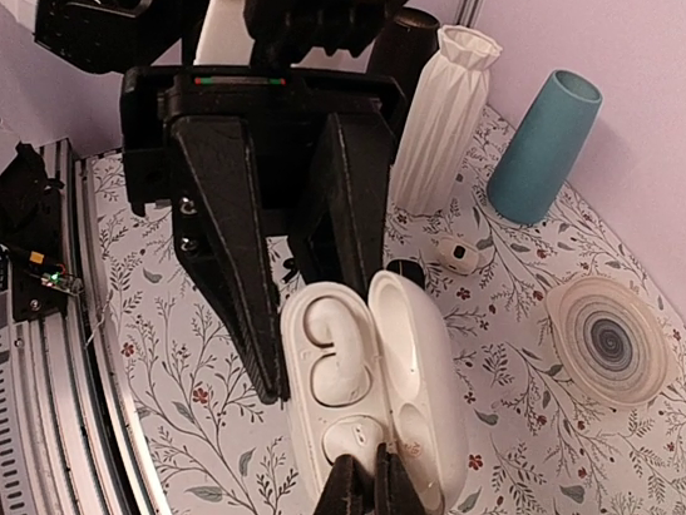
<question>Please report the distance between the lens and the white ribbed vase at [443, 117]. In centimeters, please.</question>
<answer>43.1cm from the camera.</answer>
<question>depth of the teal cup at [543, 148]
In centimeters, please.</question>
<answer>That's 47.4cm.</answer>
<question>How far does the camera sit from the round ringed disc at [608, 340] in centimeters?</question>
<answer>Roughly 46.1cm.</answer>
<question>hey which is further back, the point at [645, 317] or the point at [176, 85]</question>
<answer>The point at [645, 317] is the more distant one.</answer>
